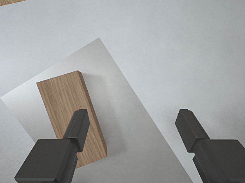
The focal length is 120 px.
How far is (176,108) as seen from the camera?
0.26 metres

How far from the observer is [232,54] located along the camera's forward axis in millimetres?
274

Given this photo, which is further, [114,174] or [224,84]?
[224,84]

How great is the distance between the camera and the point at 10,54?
213mm

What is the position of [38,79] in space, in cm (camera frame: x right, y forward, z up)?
(-14.9, 22.0, 2.1)

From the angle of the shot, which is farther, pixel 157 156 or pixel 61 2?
pixel 157 156

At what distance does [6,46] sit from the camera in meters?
0.21

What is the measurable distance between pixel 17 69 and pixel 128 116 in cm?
21.6

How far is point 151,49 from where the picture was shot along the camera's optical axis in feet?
0.81

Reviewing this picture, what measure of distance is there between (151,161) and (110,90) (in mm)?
167

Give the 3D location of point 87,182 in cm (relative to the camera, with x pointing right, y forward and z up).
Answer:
(-6.7, 23.9, -17.3)

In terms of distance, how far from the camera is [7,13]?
0.687ft

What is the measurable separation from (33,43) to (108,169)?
0.27 m

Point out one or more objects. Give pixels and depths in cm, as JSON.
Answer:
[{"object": "block", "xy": [62, 107], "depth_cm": 19.4}]

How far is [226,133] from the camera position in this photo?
27.9 cm

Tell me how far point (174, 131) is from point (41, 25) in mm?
324

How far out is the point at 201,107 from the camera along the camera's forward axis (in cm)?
26.8
